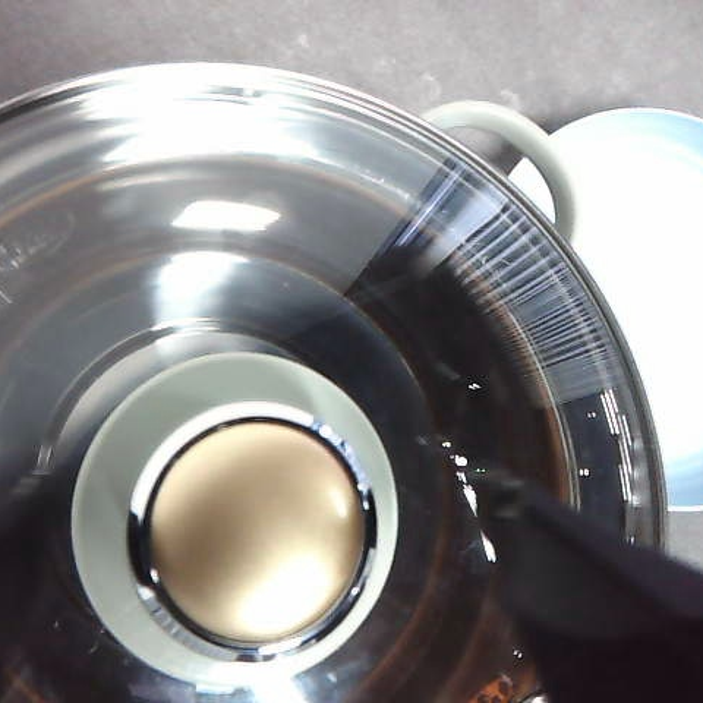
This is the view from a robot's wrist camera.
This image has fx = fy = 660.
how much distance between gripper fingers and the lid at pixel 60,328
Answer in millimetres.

It measures 76 mm.

